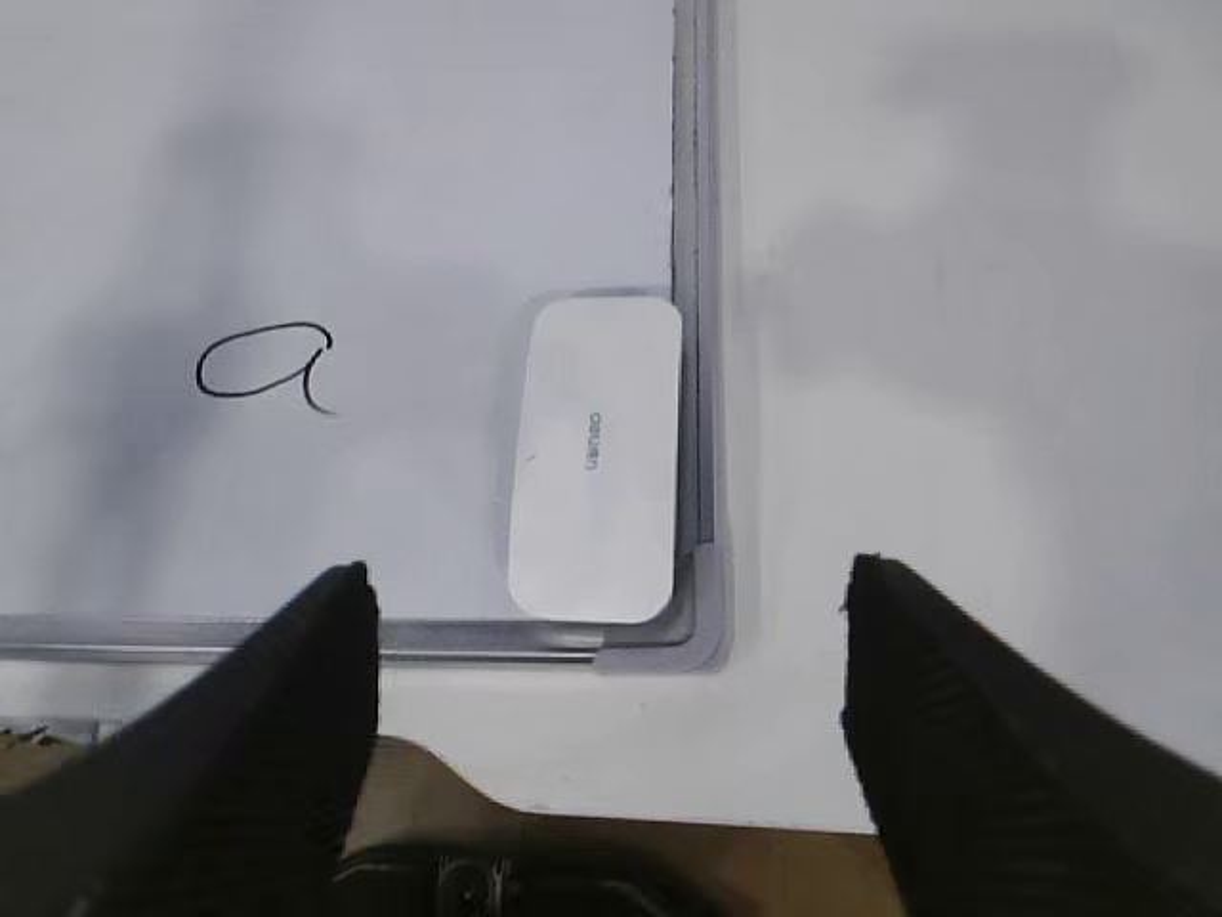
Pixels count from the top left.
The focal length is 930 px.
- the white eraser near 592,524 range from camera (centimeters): 34.2
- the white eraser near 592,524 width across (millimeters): 61
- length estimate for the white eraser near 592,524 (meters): 0.133
